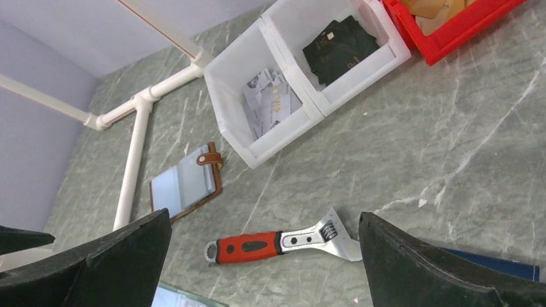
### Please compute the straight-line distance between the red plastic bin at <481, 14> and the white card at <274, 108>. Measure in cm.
Around 27.0cm, point to point.

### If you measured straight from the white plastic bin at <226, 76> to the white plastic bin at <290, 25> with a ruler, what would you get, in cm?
Somewhere around 12.4cm.

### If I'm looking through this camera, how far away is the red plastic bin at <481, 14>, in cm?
32.6cm from the camera.

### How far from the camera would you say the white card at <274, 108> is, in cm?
Its depth is about 48.0cm.

